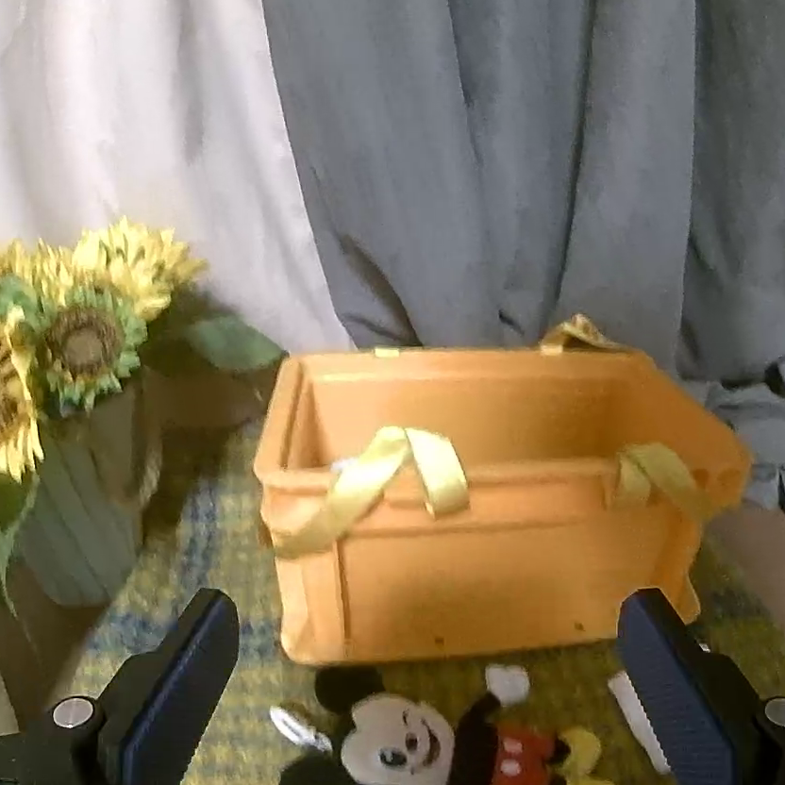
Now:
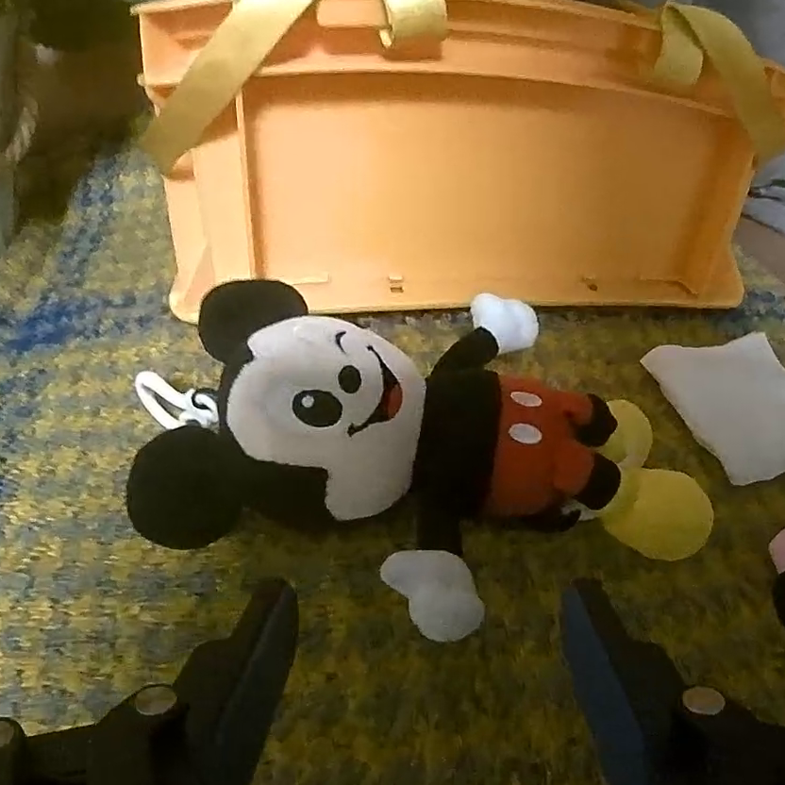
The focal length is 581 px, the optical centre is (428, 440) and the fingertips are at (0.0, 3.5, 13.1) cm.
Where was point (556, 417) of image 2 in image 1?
[530, 755]
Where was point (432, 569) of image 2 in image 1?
out of view
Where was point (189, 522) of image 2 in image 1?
out of view
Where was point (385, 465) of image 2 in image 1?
out of view
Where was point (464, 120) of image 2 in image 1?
[483, 543]
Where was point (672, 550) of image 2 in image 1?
out of view
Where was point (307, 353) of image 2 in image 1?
[387, 726]
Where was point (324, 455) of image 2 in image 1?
[396, 783]
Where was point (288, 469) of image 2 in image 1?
out of view
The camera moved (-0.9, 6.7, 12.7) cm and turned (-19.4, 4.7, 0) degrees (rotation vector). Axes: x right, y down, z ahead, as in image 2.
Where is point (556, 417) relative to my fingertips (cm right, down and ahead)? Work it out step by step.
In image 1: (530, 755)
Lens distortion: too large to triangulate
Depth ≈ 16.1 cm
Right of the camera = (x - centre x) × depth / focal length = (556 - 428) × 16.1 / 581 = 3.5 cm
Down from the camera = (y - centre y) × depth / focal length = (417 - 440) × 16.1 / 581 = -0.6 cm
From the fingertips = (right, down, depth) - fingertips = (3.5, -0.6, 16.1) - (0.0, 3.5, 13.1) = (3.5, -4.1, 3.0) cm
Between the fingers? no
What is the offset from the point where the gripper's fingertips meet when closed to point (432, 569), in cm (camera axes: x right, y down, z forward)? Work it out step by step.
In image 1: out of view, so can't triangulate
Depth ≈ 13.4 cm
Right of the camera = (x - centre x) × depth / focal length = (432 - 428) × 13.4 / 581 = 0.1 cm
Down from the camera = (y - centre y) × depth / focal length = (569 - 440) × 13.4 / 581 = 3.0 cm
From the fingertips = (right, down, depth) - fingertips = (0.1, 3.0, 13.4) - (0.0, 3.5, 13.1) = (0.1, -0.5, 0.3) cm
Between the fingers? yes
